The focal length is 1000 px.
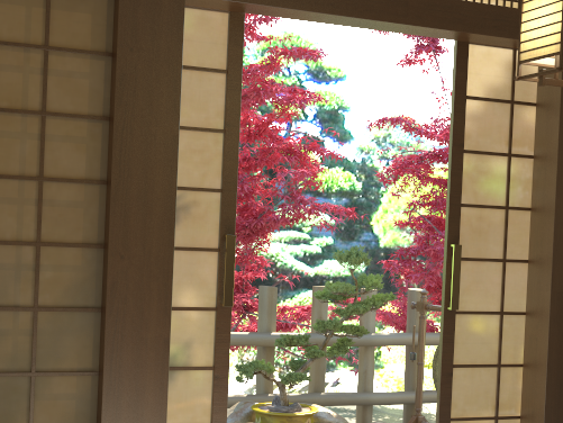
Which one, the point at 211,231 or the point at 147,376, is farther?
the point at 211,231

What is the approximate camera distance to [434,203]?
357 inches

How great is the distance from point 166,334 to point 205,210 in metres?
0.57

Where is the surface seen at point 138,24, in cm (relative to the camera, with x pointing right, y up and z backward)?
(-55, 72, -388)

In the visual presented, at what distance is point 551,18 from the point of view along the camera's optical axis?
291 cm

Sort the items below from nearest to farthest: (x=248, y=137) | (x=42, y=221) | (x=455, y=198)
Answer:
(x=42, y=221)
(x=455, y=198)
(x=248, y=137)

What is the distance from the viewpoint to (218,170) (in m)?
4.21

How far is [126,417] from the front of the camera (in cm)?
386

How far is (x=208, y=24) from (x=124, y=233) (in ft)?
3.20

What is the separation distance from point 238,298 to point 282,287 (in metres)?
3.20

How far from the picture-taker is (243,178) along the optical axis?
7378 mm

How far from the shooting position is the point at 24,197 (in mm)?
3819

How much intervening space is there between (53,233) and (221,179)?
2.48 ft

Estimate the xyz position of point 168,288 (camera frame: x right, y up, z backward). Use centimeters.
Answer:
(-45, -30, -392)

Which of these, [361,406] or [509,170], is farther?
[361,406]

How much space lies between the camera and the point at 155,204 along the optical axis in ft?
12.8

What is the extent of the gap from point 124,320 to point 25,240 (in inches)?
19.0

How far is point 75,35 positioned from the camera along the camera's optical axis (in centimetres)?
389

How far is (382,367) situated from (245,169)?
3.97 metres

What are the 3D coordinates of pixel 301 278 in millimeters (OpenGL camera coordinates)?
(223, -737, -10934)

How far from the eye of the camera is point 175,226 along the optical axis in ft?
13.6

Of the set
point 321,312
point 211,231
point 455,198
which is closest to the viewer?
point 211,231

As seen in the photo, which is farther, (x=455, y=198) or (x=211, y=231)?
(x=455, y=198)
